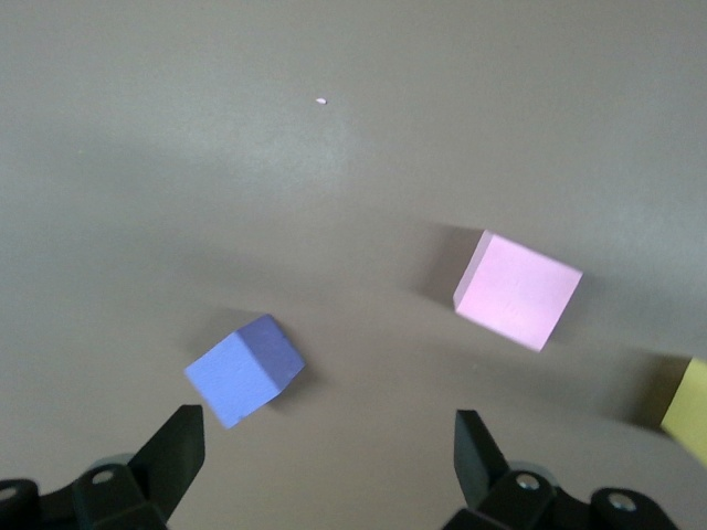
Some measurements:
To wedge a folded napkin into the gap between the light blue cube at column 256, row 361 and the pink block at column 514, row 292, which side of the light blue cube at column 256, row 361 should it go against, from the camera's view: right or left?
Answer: right
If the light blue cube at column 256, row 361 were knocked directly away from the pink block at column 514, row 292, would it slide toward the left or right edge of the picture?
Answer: left
